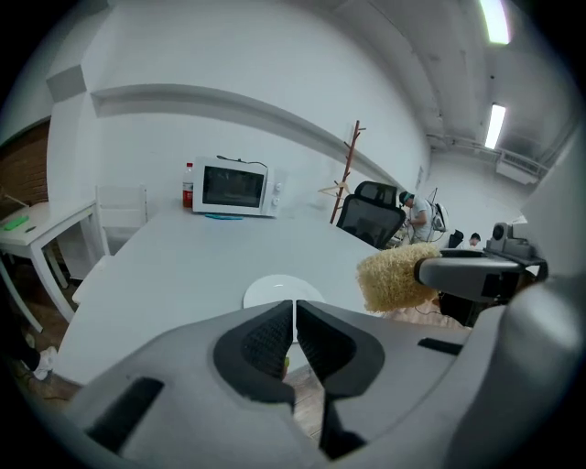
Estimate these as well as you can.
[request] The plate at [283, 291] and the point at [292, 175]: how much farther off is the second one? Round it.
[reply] 0.89 m
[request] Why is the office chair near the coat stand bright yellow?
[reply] It isn't yellow; it's black.
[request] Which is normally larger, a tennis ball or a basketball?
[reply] A basketball.
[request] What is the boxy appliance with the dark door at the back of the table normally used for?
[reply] It is a microwave, normally used for heating food.
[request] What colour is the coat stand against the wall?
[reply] The coat stand is reddish-brown.
